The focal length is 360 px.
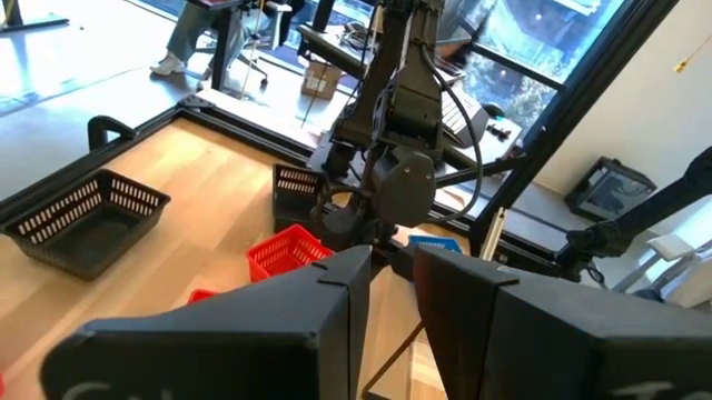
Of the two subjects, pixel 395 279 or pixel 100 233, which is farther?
pixel 395 279

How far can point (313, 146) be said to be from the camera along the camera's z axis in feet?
2.96

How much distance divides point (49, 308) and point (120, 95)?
2.27 metres

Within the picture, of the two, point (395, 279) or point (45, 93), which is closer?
point (395, 279)

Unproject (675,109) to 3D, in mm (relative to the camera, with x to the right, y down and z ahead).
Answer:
(2512, -741, 2825)

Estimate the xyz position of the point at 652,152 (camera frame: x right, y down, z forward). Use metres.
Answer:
(2.485, -0.424, 3.016)

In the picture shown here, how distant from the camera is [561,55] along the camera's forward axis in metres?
2.77

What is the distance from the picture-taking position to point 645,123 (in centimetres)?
293.7

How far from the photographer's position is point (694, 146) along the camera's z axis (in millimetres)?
2903

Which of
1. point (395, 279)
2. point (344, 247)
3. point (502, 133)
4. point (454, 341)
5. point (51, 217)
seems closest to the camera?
point (454, 341)

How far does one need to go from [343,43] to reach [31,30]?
2.50 meters

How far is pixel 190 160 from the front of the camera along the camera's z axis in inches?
27.86

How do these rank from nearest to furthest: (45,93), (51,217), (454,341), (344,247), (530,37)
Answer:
(454,341) < (344,247) < (51,217) < (45,93) < (530,37)

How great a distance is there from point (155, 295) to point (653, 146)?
148.52 inches

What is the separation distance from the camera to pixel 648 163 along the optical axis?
3.06 metres

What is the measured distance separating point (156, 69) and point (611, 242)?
2852 mm

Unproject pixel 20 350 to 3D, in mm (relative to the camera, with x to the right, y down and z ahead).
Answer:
(-352, 154, 372)

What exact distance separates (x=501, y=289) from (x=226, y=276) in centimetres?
53.2

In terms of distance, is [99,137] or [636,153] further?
[636,153]

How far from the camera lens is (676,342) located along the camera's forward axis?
40 millimetres

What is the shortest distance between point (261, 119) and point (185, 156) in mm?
253

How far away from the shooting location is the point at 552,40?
273.5 cm

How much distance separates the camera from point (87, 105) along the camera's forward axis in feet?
6.69
